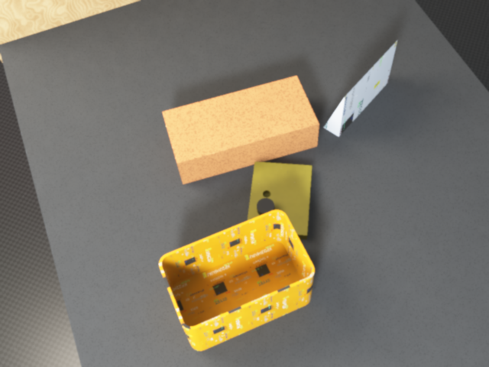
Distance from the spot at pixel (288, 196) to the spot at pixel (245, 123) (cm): 14.3
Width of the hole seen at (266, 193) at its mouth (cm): 1.4
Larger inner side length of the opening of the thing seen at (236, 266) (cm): 19.2
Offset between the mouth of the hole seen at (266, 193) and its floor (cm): 0.9
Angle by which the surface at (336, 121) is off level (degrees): 90
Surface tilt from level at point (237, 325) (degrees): 90
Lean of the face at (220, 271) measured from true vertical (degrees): 90
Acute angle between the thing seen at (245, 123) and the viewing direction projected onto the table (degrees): 78
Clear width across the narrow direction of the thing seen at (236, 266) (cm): 11.2
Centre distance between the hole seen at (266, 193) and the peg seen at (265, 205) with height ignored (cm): 3.0
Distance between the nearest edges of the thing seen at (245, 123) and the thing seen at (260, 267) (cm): 15.2
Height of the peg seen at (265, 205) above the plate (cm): 1.3
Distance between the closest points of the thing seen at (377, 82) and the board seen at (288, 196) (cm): 8.7
